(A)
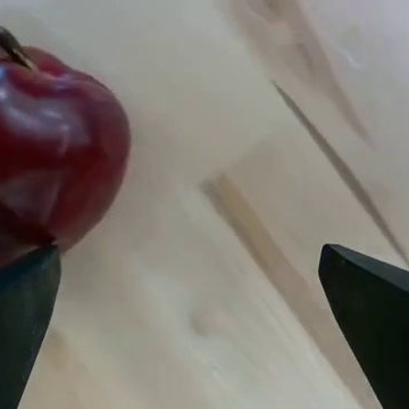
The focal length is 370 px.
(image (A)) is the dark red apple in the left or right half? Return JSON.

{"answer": "left"}

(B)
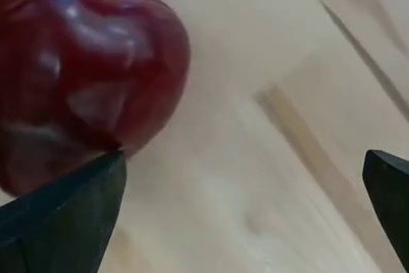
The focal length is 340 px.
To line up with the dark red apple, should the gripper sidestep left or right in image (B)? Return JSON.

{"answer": "left"}

